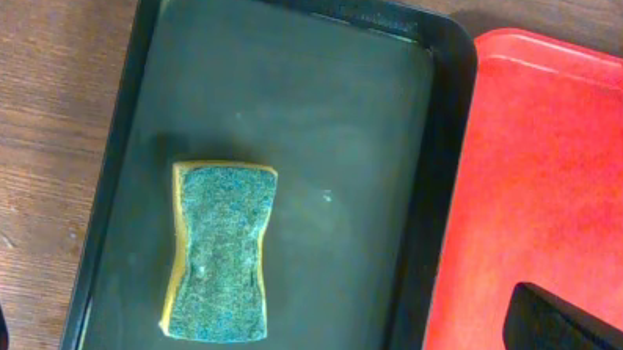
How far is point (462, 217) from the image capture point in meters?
0.339

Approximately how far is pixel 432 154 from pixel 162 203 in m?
0.163

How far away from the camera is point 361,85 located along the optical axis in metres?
0.315

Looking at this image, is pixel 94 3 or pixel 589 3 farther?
pixel 589 3

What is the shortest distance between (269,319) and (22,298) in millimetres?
138

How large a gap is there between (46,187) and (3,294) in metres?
0.062

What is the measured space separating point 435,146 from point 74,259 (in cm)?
21.9

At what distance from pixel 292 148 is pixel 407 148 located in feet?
0.241

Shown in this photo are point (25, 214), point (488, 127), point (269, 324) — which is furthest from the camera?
point (488, 127)

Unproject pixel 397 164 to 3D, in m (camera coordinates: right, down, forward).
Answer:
(0.052, -0.007, 0.324)

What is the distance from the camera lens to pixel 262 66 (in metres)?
0.298

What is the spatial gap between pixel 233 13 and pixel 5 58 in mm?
130

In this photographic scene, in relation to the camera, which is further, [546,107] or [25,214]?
[546,107]

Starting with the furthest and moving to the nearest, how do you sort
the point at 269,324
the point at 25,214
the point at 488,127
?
the point at 488,127 → the point at 269,324 → the point at 25,214

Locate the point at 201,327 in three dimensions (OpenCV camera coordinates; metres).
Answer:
(-0.058, 0.080, 0.270)

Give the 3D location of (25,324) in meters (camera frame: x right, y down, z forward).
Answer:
(-0.156, 0.082, 0.270)

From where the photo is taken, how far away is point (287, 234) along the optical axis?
0.306m

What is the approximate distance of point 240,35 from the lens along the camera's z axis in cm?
29.3

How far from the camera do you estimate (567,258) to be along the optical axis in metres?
0.362

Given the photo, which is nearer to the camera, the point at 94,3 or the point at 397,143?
the point at 94,3

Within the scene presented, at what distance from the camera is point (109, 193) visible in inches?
10.49

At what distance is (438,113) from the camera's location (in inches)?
12.54

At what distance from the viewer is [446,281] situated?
0.337m
